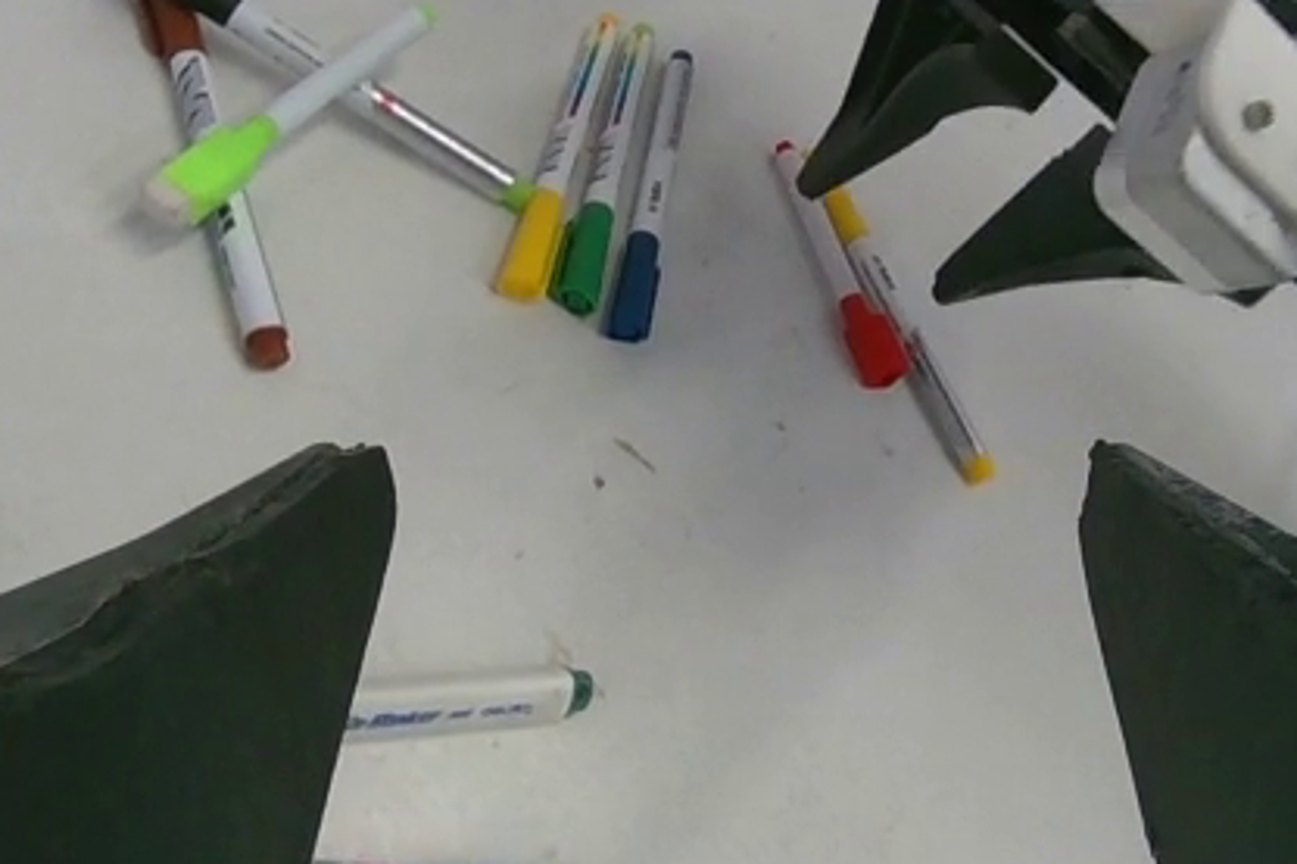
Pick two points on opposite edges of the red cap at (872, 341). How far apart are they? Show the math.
Actual size ≈ 3.5 cm
Endpoints: (852, 295), (892, 386)
Size in pixels = √((892 − 852)² + (386 − 295)²) = 99 px
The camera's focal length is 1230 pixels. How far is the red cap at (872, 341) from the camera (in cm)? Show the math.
Depth = focal length × actual size ÷ size in pixels = 1230 × 3.5 ÷ 99 = 43.5 cm
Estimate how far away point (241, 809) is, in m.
0.11
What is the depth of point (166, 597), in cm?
9.5
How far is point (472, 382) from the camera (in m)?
0.34
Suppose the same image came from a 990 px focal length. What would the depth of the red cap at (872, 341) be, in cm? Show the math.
Depth = focal length × actual size ÷ size in pixels = 990 × 3.5 ÷ 99 = 35.0 cm
